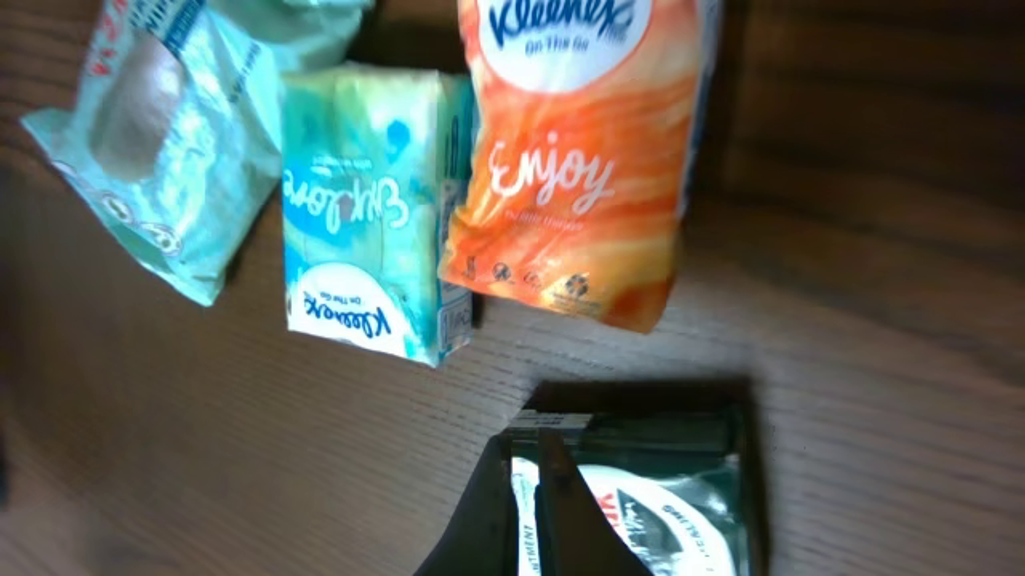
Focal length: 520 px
- In photo terms, if a rope tied to the teal wipes pack at column 162, row 149 is pulled rightwards, does the teal wipes pack at column 162, row 149 move away from the centre or toward the centre?
- Toward the centre
- For the teal tissue pack at column 375, row 120 to have a larger x coordinate than the teal wipes pack at column 162, row 149, which way must the x-axis increase across the image: left or right?
- Right
